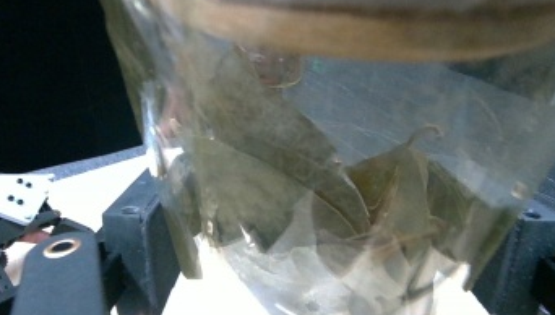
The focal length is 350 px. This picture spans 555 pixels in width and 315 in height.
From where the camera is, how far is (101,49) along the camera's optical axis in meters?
1.05

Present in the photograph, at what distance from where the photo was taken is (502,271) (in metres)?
0.08

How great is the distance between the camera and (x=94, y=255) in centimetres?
6.6

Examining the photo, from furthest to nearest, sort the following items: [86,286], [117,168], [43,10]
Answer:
[43,10] → [117,168] → [86,286]

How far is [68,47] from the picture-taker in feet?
3.32

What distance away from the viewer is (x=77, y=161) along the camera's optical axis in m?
1.27

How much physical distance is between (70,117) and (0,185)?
3.247ft

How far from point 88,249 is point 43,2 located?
1132 millimetres

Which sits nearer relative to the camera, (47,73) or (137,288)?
(137,288)

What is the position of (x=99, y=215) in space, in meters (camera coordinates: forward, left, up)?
(0.435, 0.218, -0.071)

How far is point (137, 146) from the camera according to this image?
1.32 meters

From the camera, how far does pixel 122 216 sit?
0.234ft

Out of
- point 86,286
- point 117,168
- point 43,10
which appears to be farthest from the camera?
point 43,10

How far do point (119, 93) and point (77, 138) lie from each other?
8.70 inches

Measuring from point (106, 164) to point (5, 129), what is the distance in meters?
0.34

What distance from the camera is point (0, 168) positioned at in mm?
1132

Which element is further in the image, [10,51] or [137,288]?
[10,51]

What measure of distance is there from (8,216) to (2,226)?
21 mm

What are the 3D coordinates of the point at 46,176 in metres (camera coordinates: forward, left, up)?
(0.307, 0.201, -0.016)

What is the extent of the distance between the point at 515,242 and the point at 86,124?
1.30 m

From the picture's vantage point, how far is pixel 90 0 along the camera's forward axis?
0.98m

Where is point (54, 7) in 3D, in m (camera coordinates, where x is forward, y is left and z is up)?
(0.947, 0.607, 0.409)

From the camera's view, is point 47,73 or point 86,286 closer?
point 86,286
